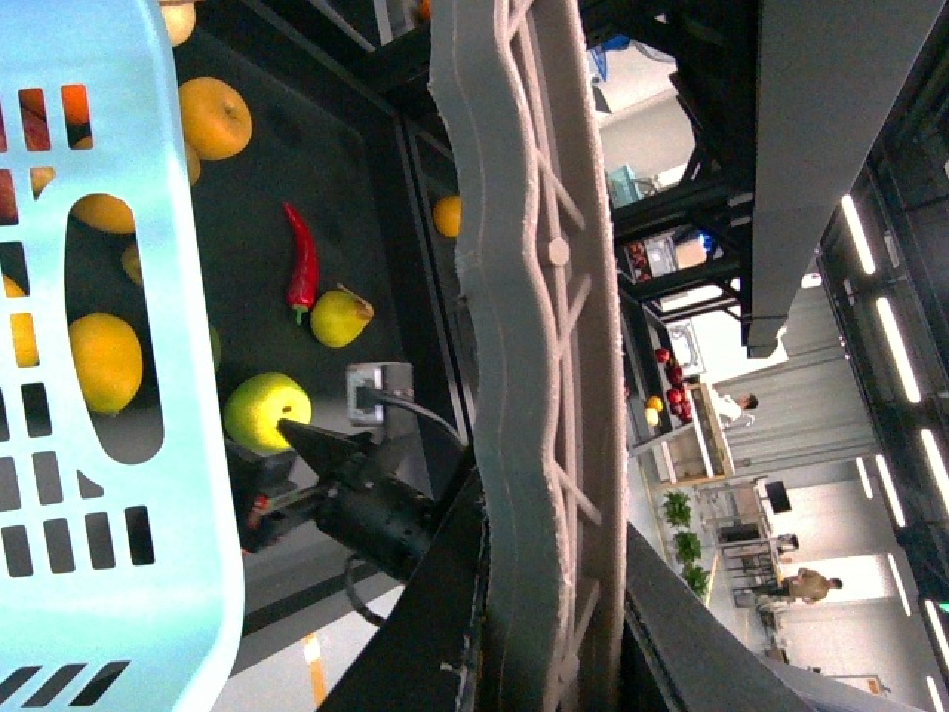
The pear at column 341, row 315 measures 6.3 centimetres across.
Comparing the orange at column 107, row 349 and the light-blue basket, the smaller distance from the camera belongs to the light-blue basket.
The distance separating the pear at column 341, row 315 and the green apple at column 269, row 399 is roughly 18.7 centimetres.
